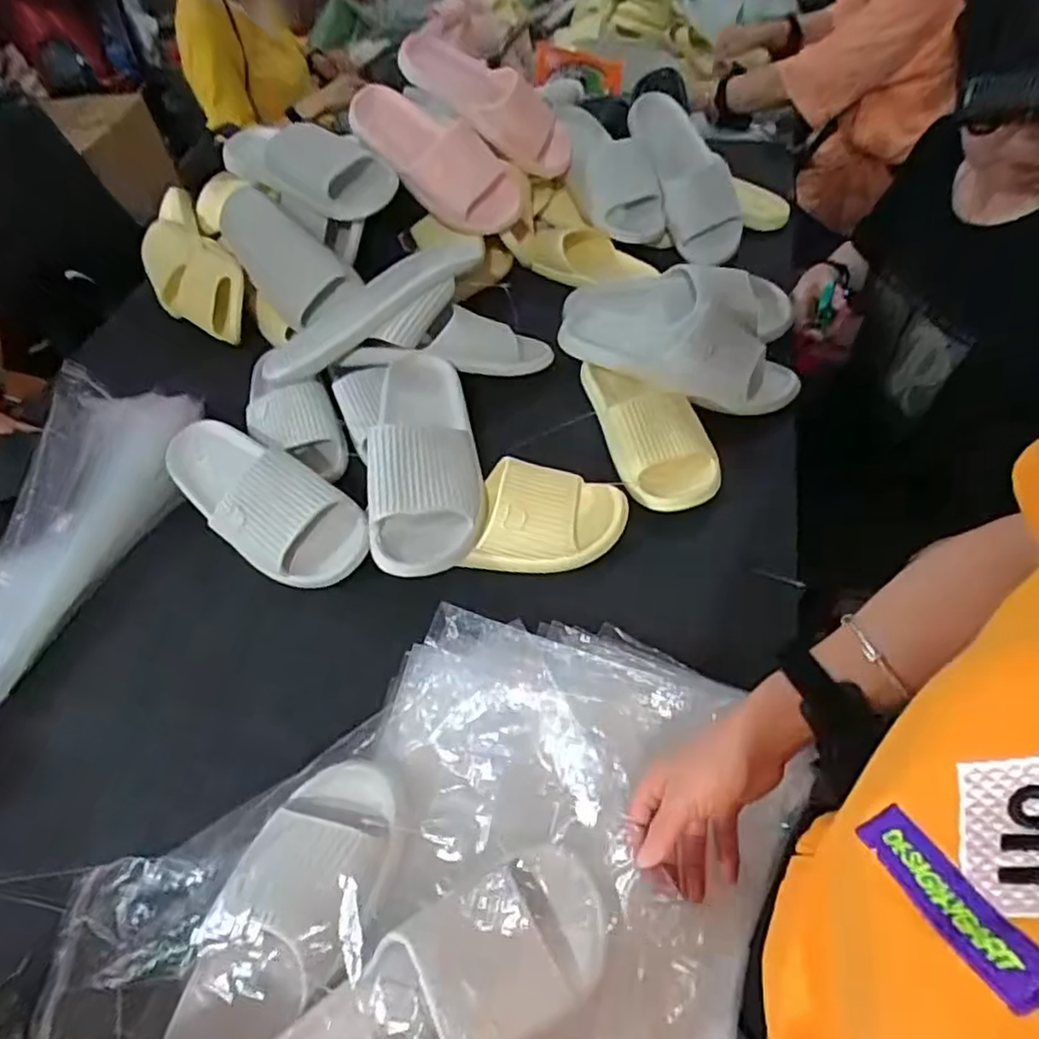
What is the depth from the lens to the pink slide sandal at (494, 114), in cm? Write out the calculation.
Edges: (407, 36), (569, 163)
Real size across the view ≈ 30.3 cm
Apparent size = sqrt((569 - 407)^2 + (163 - 36)^2) = 206 px
Focal length ≈ 670 px
Distance from the camera = focal length * real size / apparent size = 670 * 30.3 / 206 = 98.5 cm
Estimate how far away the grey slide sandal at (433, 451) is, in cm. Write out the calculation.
Edges: (416, 352), (423, 578)
Real size across the view ≈ 23.7 cm
Apparent size = sqrt((423 - 416)^2 + (578 - 352)^2) = 226 px
Distance from the camera = focal length * real size / apparent size = 670 * 23.7 / 226 = 70.3 cm
